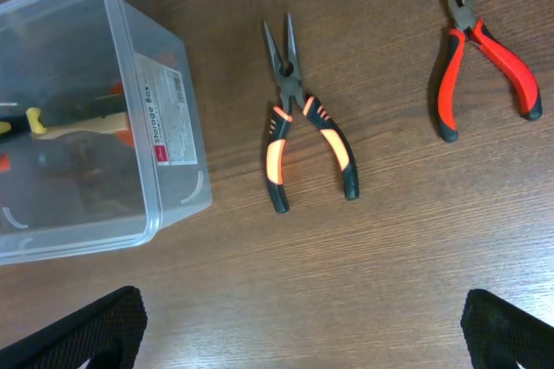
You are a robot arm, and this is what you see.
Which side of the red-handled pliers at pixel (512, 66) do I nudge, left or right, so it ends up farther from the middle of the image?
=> left
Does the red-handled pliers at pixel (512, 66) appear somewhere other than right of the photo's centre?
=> no
